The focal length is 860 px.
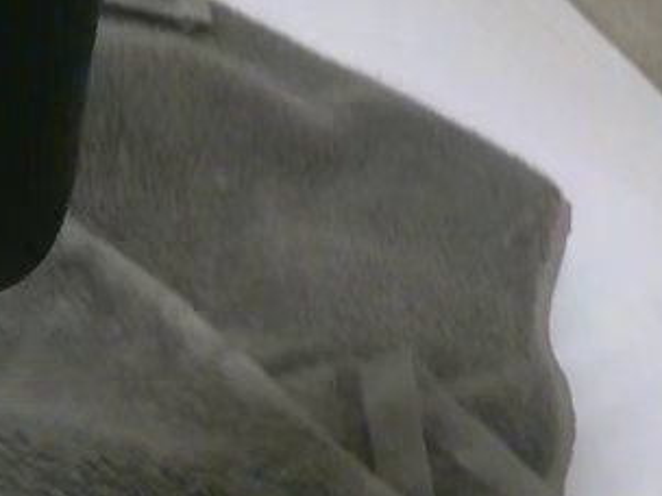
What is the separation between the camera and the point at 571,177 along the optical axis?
0.519 meters

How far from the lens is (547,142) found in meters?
0.541

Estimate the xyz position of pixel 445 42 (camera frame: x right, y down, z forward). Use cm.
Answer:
(7.8, -14.1, 58.0)

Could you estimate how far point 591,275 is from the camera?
0.453m

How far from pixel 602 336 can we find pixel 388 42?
237mm

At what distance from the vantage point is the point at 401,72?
20.56 inches

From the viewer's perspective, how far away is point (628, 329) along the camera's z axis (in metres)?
0.432

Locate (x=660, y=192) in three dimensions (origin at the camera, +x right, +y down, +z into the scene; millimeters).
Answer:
(225, -37, 560)

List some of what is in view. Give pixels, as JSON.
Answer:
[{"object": "towel", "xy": [210, 403]}]

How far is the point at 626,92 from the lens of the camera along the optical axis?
0.664 m

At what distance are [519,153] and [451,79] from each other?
7.0cm

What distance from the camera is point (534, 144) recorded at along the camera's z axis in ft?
1.740

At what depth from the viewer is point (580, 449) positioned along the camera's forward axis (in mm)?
363
